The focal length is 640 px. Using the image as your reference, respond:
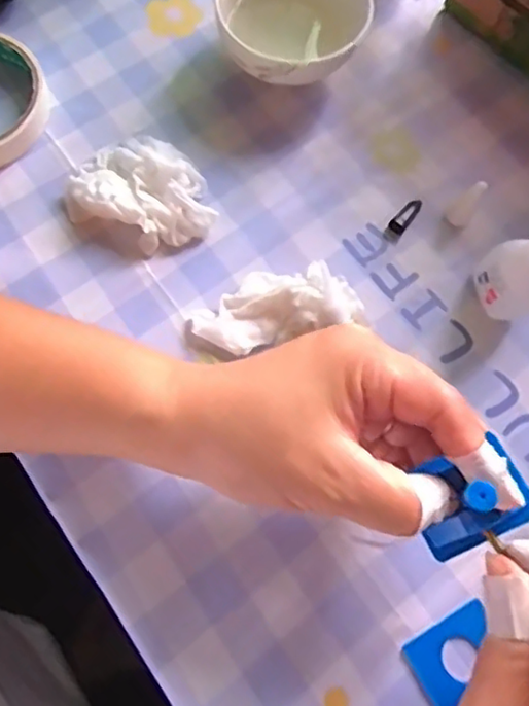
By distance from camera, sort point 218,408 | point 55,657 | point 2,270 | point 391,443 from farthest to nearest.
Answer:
point 55,657, point 2,270, point 391,443, point 218,408

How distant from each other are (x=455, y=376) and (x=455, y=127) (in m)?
0.156

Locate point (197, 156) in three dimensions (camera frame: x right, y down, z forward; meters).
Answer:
(-0.040, -0.116, 0.365)

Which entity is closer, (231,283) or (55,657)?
(231,283)

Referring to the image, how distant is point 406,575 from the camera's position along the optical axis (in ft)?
1.060

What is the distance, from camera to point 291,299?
32.8cm

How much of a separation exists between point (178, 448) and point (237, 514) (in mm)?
81

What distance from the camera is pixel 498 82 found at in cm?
40.9

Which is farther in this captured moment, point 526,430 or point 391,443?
point 526,430

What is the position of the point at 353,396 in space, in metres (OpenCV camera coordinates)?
(0.032, 0.015, 0.244)

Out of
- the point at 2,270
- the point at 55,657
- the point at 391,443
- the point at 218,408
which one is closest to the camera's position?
the point at 218,408

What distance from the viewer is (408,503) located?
9.46 inches

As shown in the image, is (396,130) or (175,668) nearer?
(175,668)

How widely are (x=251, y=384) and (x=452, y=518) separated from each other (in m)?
0.092

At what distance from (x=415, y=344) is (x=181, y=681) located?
19.4 centimetres

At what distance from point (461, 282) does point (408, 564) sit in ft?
0.489

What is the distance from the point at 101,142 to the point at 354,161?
151mm

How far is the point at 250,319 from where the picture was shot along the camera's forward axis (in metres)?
0.336

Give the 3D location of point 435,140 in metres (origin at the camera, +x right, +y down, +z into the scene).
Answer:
(0.103, -0.129, 0.385)

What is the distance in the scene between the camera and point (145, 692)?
0.561 metres

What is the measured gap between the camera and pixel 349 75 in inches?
15.49

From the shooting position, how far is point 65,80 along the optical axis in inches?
14.50

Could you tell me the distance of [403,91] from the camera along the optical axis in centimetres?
39.4
